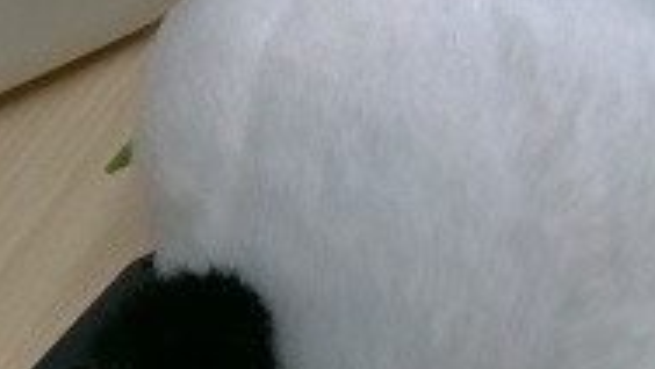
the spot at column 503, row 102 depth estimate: 2.7 inches
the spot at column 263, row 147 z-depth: 2.8 inches
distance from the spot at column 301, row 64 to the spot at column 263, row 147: 0.3 inches
